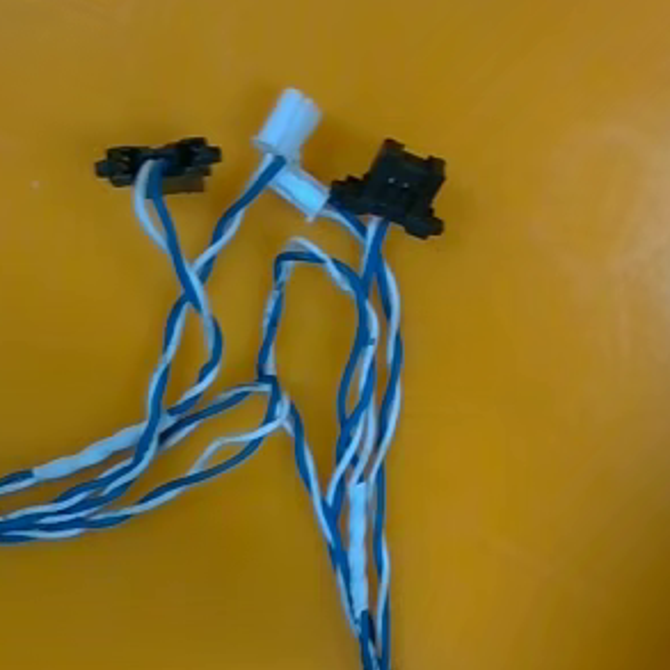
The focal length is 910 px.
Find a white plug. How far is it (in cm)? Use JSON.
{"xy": [293, 120], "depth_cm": 11.4}
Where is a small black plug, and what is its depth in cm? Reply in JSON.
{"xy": [396, 186], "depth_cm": 11.5}
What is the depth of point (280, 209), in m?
0.124
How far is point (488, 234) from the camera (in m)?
0.126
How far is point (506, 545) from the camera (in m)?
0.142
